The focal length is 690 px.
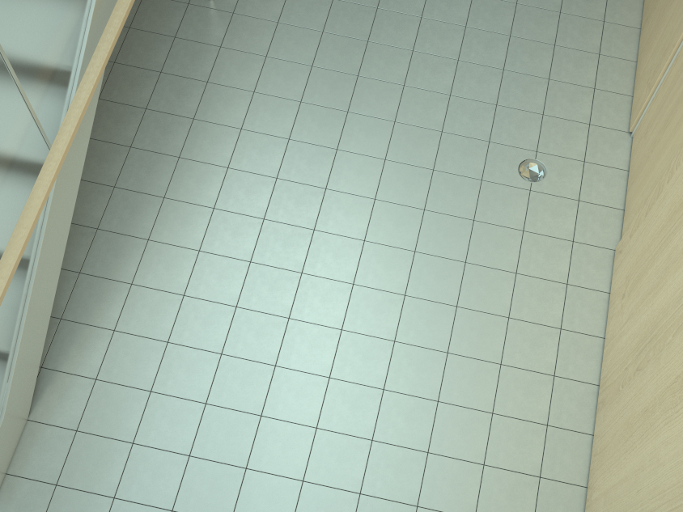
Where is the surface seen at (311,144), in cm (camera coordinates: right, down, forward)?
(-19, -69, 495)

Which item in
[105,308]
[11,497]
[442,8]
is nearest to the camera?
[11,497]

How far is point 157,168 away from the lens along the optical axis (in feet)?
15.7

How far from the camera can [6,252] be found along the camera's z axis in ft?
11.1

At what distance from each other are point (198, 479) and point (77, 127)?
6.13 ft

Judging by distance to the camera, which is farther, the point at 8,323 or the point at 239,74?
the point at 239,74

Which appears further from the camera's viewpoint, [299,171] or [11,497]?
[299,171]

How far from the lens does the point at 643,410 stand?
10.4 feet

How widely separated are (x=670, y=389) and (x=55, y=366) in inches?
128

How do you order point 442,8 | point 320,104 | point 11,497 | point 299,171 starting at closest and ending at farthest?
point 11,497 < point 299,171 < point 320,104 < point 442,8

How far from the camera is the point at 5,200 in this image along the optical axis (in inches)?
138

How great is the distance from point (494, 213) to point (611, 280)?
85 centimetres

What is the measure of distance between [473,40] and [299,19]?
4.07ft

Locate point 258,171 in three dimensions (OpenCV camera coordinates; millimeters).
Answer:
(-530, -506, 4807)

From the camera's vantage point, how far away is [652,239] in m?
3.83

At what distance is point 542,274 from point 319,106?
6.21ft

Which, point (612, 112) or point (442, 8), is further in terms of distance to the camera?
point (442, 8)

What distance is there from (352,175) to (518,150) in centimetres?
113

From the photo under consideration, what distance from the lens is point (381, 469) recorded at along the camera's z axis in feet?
12.0

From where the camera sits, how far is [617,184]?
4834mm

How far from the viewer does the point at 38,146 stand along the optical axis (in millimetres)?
3761

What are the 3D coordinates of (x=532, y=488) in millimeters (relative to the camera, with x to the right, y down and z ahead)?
(1066, 1249, 3613)

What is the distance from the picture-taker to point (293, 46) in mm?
5428
